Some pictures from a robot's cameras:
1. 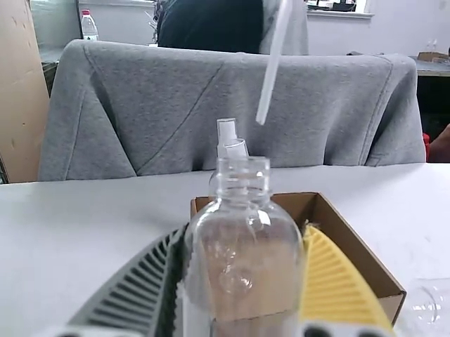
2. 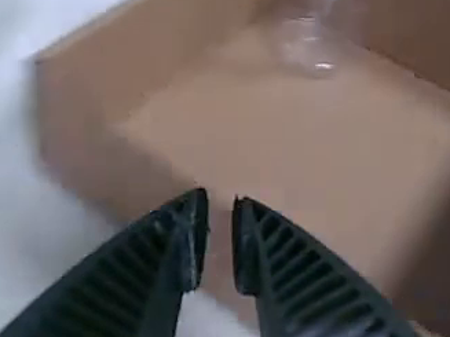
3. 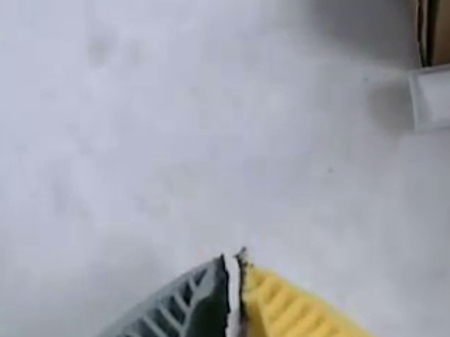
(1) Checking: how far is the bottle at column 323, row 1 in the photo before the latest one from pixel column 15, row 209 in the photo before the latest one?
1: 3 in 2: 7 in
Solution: 2
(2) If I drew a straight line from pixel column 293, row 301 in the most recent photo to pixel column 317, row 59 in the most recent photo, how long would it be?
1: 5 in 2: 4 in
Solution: 2
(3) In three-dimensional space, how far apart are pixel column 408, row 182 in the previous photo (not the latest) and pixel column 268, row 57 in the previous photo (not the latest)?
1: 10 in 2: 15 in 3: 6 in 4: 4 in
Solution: 4
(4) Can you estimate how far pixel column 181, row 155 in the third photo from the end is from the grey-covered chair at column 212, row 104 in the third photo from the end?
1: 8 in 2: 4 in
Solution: 2
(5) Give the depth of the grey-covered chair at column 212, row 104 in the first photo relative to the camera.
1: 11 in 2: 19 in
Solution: 2
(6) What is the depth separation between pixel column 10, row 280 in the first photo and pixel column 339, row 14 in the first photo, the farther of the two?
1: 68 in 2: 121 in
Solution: 1
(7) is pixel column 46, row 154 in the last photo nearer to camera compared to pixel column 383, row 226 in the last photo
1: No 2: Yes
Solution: 1
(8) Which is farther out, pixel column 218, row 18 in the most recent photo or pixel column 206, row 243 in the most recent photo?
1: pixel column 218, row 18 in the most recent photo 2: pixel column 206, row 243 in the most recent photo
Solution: 1
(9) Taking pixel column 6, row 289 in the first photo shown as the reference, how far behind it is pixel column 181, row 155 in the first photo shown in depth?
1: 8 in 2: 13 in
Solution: 1
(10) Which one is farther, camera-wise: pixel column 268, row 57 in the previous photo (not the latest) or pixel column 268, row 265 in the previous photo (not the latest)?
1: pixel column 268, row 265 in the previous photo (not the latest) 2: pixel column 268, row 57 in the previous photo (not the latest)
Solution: 2
